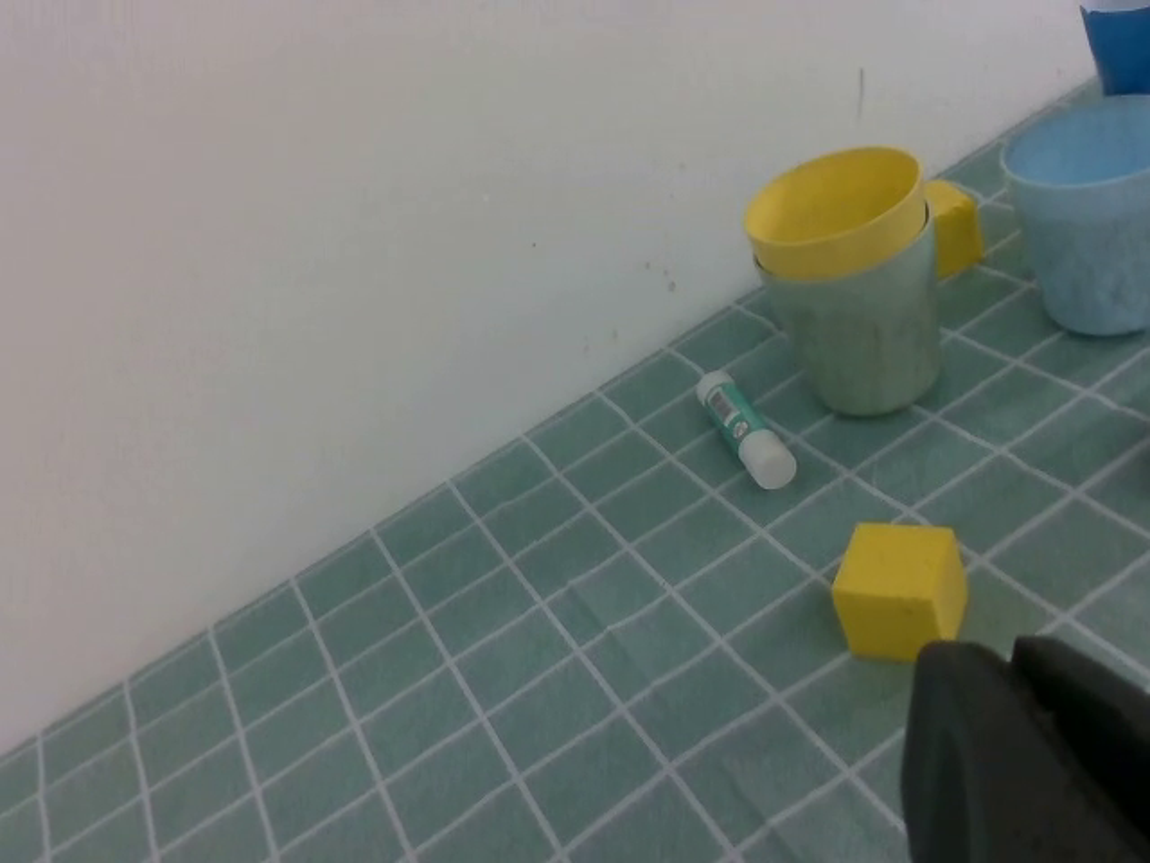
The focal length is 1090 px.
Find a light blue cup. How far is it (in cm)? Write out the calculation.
Position in the image: (1075, 169)
Opposite edges: (1075, 108), (1075, 331)
Span in the image = 331 - 108 = 223 px
True span ≈ 10.3 cm
Distance = focal length × true span / span in the image = 1090 × 10.3 / 223 = 50.3 cm
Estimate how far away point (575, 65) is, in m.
0.553
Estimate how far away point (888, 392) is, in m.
0.519
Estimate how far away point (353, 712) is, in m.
0.503
